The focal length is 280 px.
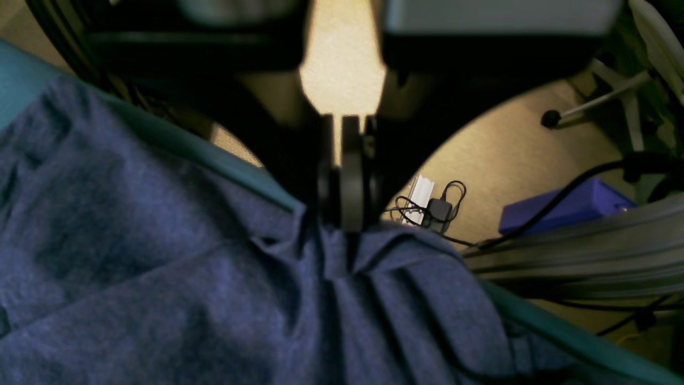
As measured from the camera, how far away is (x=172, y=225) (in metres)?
0.11

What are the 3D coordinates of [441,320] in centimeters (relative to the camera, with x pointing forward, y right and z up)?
(11.8, 4.1, -5.3)

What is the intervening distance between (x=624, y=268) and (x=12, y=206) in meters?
0.37

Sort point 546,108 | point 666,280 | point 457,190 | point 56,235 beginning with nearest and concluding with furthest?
point 56,235 → point 666,280 → point 457,190 → point 546,108

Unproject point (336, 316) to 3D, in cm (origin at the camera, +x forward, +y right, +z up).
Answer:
(11.2, -0.2, -4.9)

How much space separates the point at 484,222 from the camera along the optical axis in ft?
2.92

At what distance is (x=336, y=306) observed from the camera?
0.11 meters

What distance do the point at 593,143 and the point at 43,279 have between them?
1488 millimetres

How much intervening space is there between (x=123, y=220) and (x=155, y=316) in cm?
3.7

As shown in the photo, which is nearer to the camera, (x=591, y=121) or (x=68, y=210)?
(x=68, y=210)

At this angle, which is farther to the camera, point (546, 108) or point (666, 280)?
point (546, 108)

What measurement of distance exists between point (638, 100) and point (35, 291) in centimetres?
163.9

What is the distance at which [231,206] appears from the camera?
0.409ft

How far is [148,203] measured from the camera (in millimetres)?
111

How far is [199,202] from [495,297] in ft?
0.47

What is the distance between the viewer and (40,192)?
0.337 ft

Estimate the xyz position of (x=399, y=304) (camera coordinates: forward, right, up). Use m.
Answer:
(0.113, 0.023, -0.045)

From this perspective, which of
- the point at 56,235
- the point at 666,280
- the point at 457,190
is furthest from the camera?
the point at 457,190

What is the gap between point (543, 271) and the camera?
0.30 meters

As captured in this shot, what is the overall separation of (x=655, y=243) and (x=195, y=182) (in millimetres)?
313

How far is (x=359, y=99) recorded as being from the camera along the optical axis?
3.173 feet

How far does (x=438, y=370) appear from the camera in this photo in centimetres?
10.6

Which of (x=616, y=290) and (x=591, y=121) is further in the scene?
(x=591, y=121)
